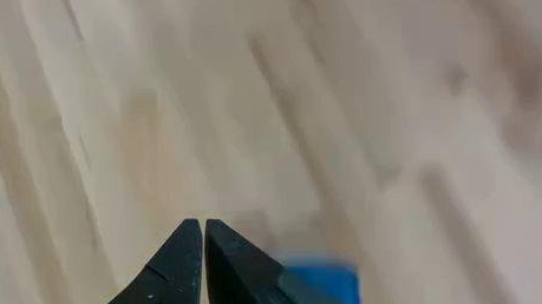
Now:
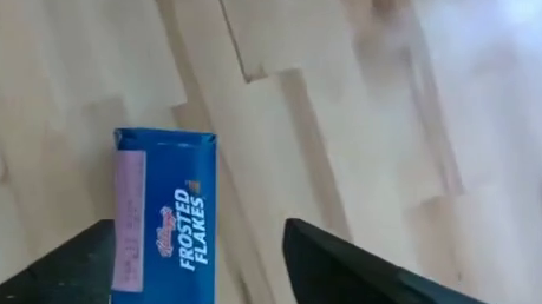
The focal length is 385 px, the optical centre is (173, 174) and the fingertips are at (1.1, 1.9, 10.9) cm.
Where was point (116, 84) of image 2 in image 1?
[253, 196]
